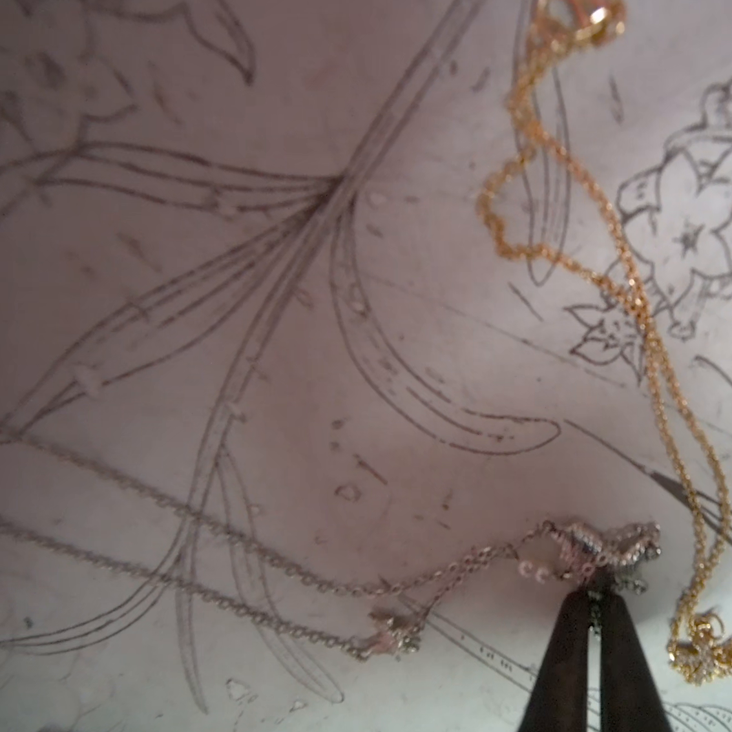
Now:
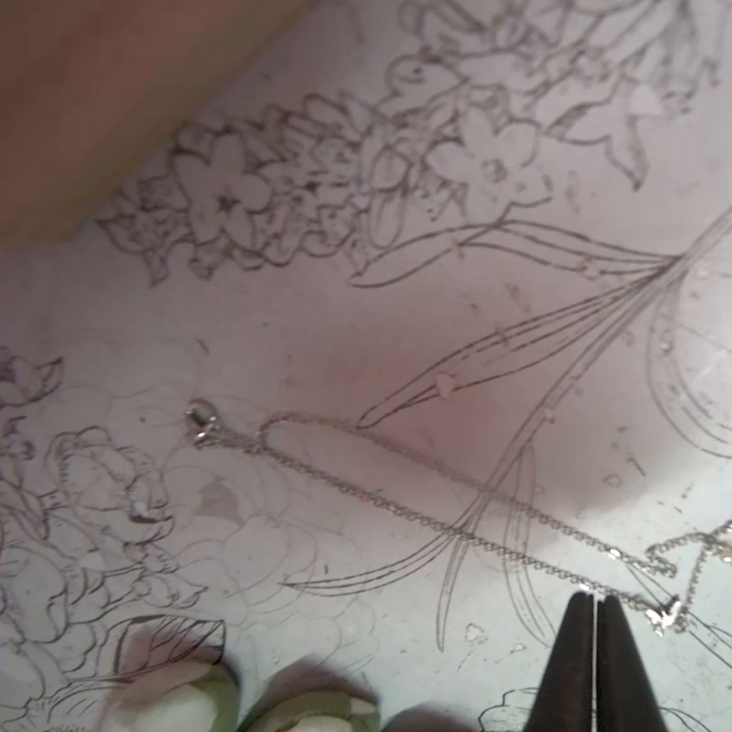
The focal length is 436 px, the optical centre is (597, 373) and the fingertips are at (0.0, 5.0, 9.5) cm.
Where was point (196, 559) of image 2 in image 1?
out of view
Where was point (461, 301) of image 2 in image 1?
[68, 264]
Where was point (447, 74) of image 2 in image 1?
out of view
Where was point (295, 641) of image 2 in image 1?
[26, 710]
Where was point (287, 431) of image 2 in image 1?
out of view
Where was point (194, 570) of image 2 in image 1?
out of view
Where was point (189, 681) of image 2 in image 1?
out of view
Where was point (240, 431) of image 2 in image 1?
out of view
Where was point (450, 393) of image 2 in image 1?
[99, 390]
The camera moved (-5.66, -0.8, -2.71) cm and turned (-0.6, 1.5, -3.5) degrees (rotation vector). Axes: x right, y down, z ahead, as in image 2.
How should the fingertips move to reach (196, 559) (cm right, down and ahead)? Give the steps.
Same point in image 1: out of view, so can't triangulate
Estimated depth: about 11.9 cm
Right of the camera: about -11.0 cm
Down from the camera: about 4.8 cm
Offset = (right, down, depth) - fingertips = (-11.0, 4.8, 11.9) - (0.0, 5.0, 9.5) = (-11.0, -0.2, 2.4) cm
Between the fingers? no
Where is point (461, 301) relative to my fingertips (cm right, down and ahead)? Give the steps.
Same point in image 1: (68, 264)
Lens distortion: small
Without the rotation = (68, 264) rotated by (0.6, -1.5, 3.5) degrees = (45, 222)
Disparity in x = 45 - 461 = -416 px
Pixels from centre = 45 - 597 = -552 px
Depth = (focal length * move right - pixels from centre * move ahead) / disparity = (436 * (-5.66) - (-552) * (-2.71)) / (-416) = (-2467.76 - 1495.92) / (-416) = -3963.68 / (-416) = 9.5 cm
Right of the camera = (x - centre x) * depth / focal length = (461 - 597) * 9.5 / 436 = -3.0 cm
Down from the camera = (y - centre y) * depth / focal length = (301 - 373) * 9.5 / 436 = -1.6 cm
Offset = (right, down, depth) - fingertips = (-3.0, -1.6, 9.5) - (0.0, 5.0, 9.5) = (-3.0, -6.6, 0.0) cm
Between the fingers? no
